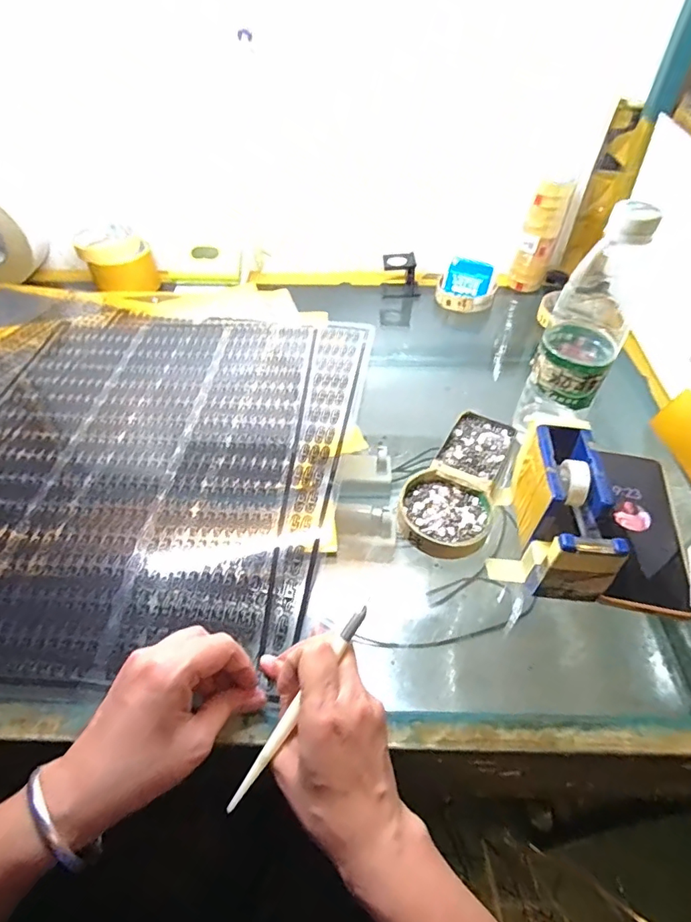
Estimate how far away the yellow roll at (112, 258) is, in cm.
70.5
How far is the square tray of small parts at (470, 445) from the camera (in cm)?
47.8
